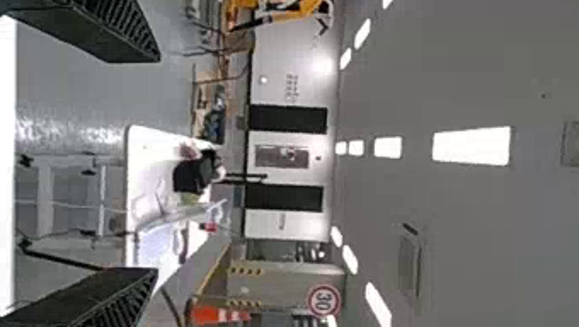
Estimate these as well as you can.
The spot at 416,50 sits 440.7cm from the camera.
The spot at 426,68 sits 407.2cm from the camera.
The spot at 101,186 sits 222.5cm from the camera.
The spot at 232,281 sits 732.8cm from the camera.
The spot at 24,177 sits 164.1cm from the camera.
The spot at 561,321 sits 202.0cm from the camera.
